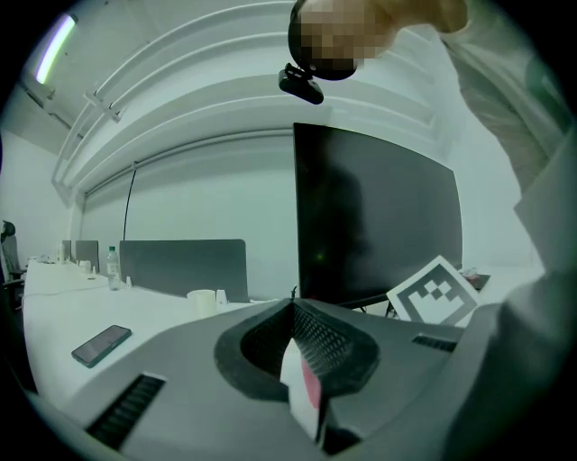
* **range to the monitor at column 380, row 225:** 243 millimetres
* **the spot at pixel column 359, row 158 to the monitor at column 380, row 225 dist:** 142 millimetres
* **depth to the spot at pixel column 402, row 241:** 255 millimetres
* **distance from camera to the spot at pixel column 359, row 158:** 241 millimetres
* **nearer the camera, the spot at pixel column 383, row 232 or the spot at pixel column 221, row 229:** the spot at pixel column 383, row 232
